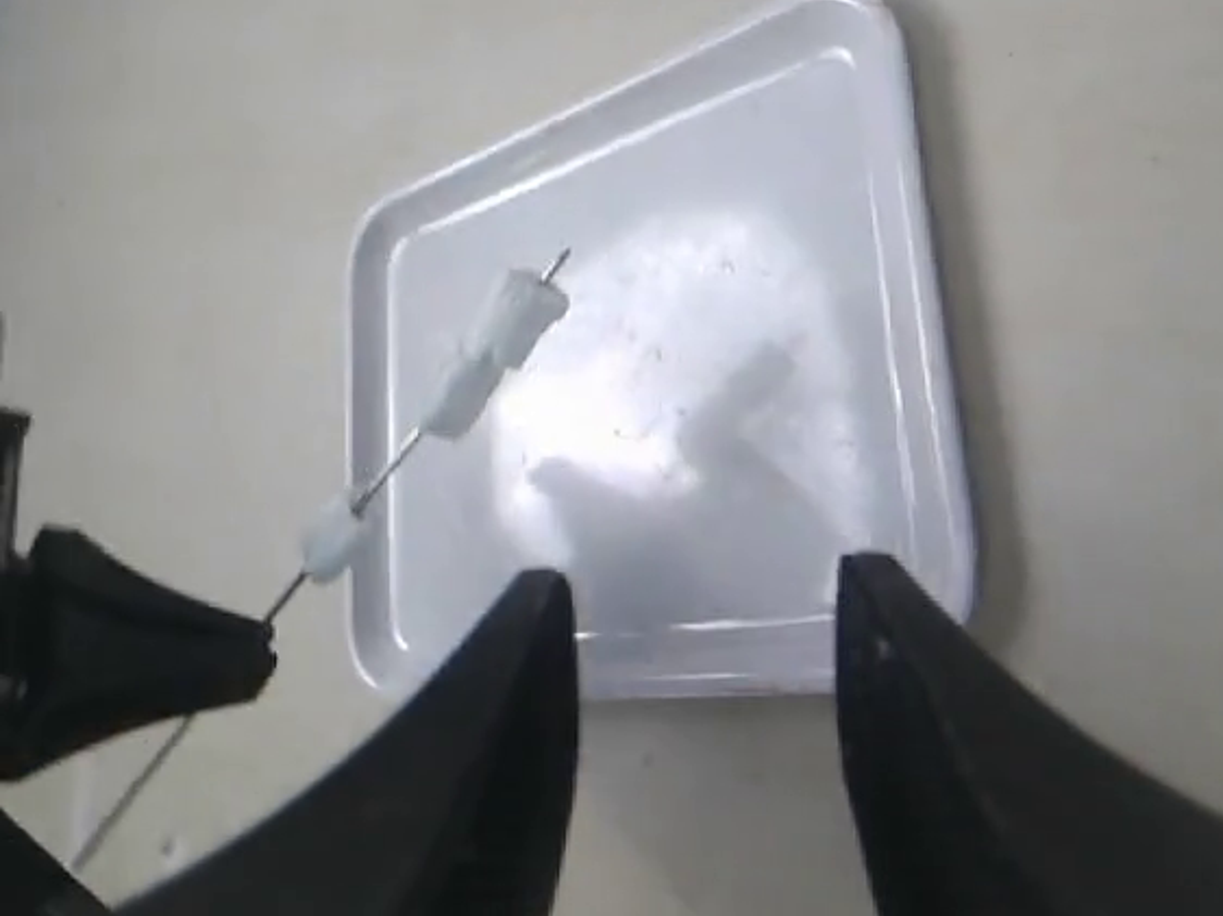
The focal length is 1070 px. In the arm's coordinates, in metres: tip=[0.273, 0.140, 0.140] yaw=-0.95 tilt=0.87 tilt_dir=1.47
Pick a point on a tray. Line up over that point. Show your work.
Tray: at (721, 423)
Spot straight below the gripper: (1165, 604)
Offset right in the image ≈ -0.127 m
Offset up in the image ≈ 0.048 m
Image right, in the arm's axes = (cos(yaw), sin(yaw)) = (cos(-0.95), sin(-0.95)) = (0.582, -0.813)
Image up, in the arm's axes = (-sin(yaw), cos(yaw)) = (0.813, 0.582)
Move = offset right * image right + offset up * image up = -0.127 * (0.582, -0.813) + 0.048 * (0.813, 0.582) = (-0.035, 0.131) m
Target = tip + move = (0.273, 0.140) + (-0.035, 0.131) = (0.238, 0.271) m
Distance to move = sqrt((-0.035)^2 + 0.131^2) = 0.136 m
Already lined up (within 0.02 m)? 0.136 >= 0.02, so no
